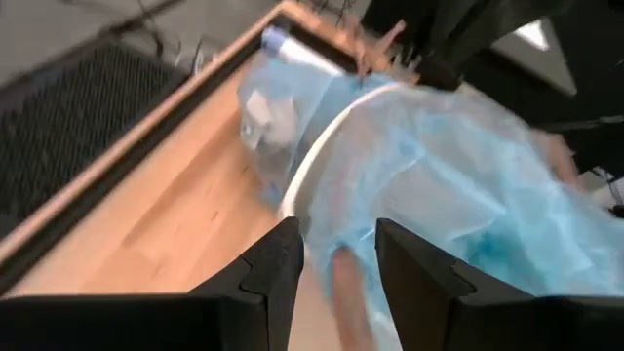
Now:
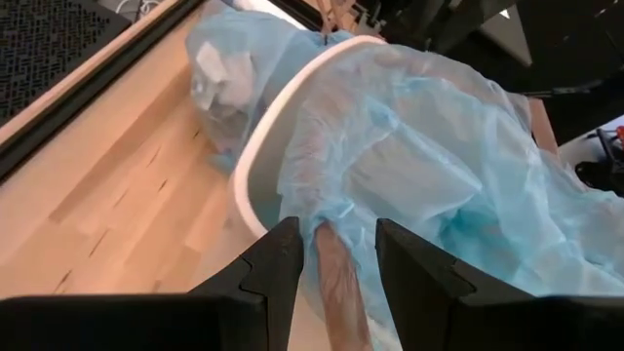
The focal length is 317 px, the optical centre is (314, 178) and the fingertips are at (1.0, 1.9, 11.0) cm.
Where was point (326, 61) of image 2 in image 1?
[359, 105]
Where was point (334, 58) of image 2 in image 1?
[367, 101]
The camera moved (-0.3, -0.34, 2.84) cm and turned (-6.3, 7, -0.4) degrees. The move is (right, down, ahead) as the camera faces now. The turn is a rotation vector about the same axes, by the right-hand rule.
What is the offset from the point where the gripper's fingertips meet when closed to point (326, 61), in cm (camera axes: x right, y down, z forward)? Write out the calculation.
In image 1: (359, 105)
Lens distortion: small
Without the rotation = (359, 105) rotated by (6.3, -7, 0.4) degrees = (321, 68)
Disparity in y = 68 - 61 = 7 px, too small to triangulate
Depth by eye ≈ 19.1 cm
Right of the camera = (x - centre x) · depth / focal length = (326 - 314) · 19.1 / 317 = 0.7 cm
Down from the camera = (y - centre y) · depth / focal length = (61 - 178) · 19.1 / 317 = -7.0 cm
From the fingertips = (right, down, depth) - fingertips = (0.7, -7.0, 19.1) - (1.0, 1.9, 11.0) = (-0.3, -8.9, 8.1) cm
Between the fingers? no
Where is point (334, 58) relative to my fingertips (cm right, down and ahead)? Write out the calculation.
In image 1: (367, 101)
Lens distortion: small
Without the rotation = (367, 101) rotated by (6.3, -7, 0.4) degrees = (330, 64)
Disparity in y = 64 - 58 = 6 px, too small to triangulate
Depth by eye ≈ 19.4 cm
Right of the camera = (x - centre x) · depth / focal length = (334 - 314) · 19.4 / 317 = 1.2 cm
Down from the camera = (y - centre y) · depth / focal length = (58 - 178) · 19.4 / 317 = -7.3 cm
From the fingertips = (right, down, depth) - fingertips = (1.2, -7.3, 19.4) - (1.0, 1.9, 11.0) = (0.2, -9.2, 8.4) cm
Between the fingers? no
